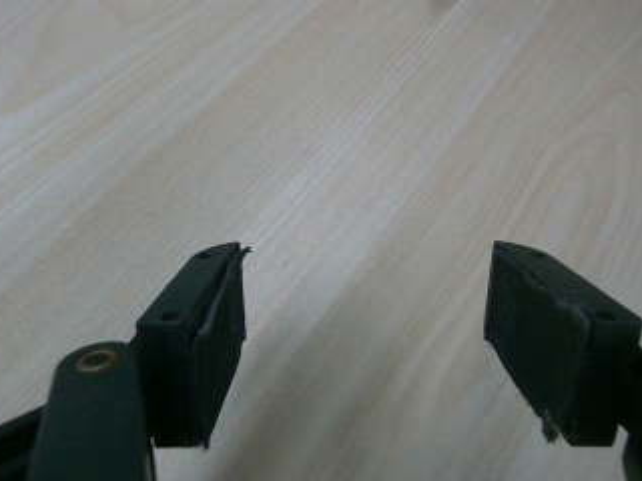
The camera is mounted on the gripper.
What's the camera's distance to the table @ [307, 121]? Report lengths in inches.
8.1 inches

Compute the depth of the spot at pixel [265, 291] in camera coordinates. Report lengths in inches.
6.8 inches

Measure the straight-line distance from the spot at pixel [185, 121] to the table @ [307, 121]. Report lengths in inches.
2.2 inches

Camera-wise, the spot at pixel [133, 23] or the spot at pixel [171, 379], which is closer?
the spot at pixel [171, 379]

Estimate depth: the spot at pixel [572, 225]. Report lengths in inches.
7.6 inches

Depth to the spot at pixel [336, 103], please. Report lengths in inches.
8.3 inches

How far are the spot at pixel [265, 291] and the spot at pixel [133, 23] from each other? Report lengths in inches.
6.2 inches

